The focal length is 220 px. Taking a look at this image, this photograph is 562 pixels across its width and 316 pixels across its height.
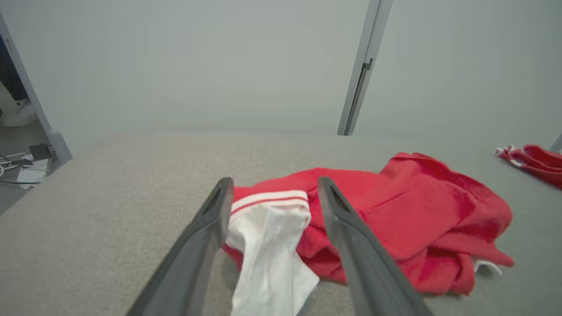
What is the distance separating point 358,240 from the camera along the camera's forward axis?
2.68 inches

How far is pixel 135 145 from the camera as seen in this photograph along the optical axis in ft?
1.264

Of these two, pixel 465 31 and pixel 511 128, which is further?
pixel 511 128

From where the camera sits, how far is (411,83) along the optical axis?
2.389 ft

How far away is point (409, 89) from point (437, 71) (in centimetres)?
10.3

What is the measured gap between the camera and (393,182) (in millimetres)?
233

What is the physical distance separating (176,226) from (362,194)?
0.198 metres

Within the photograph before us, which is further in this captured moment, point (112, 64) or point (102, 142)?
point (112, 64)

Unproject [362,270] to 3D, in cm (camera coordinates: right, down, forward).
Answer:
(2.3, 3.3, 6.1)

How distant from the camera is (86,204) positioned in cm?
25.1

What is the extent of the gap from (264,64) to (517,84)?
3.092 ft

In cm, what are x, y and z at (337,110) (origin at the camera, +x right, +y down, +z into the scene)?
(19.7, -14.8, 74.7)

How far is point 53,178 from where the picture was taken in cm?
30.1

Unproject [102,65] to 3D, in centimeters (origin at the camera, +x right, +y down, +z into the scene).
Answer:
(-49.4, -24.8, 58.8)

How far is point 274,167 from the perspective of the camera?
0.331 metres

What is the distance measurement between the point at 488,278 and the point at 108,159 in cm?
51.4

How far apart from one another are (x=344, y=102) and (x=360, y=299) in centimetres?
73.3

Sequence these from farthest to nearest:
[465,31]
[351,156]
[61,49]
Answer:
1. [465,31]
2. [61,49]
3. [351,156]

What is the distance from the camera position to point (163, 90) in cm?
64.5

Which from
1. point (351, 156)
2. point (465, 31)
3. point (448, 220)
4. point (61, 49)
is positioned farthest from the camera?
point (465, 31)

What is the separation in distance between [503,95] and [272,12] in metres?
0.904

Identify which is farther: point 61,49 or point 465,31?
point 465,31

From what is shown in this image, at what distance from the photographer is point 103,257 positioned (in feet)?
0.636
